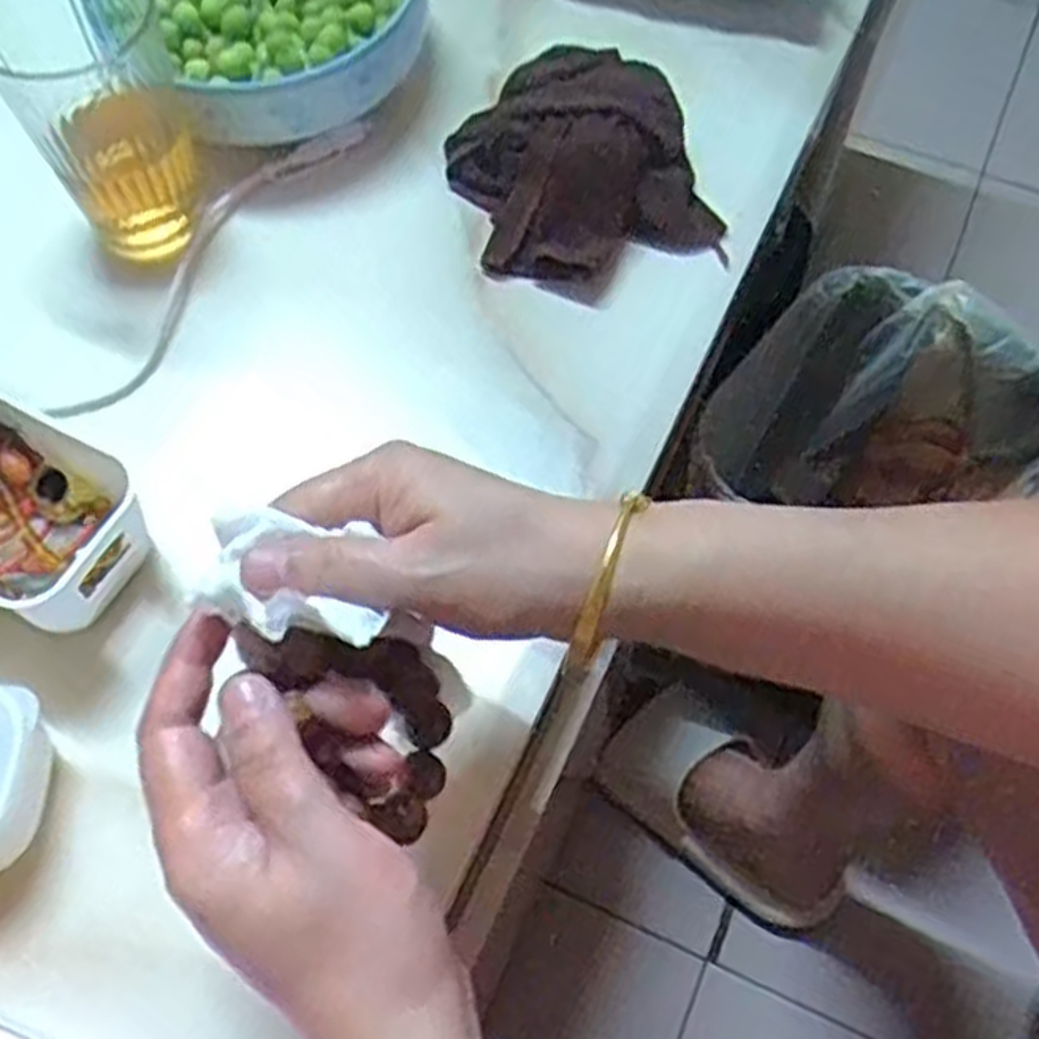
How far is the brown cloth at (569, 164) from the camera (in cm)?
60.2
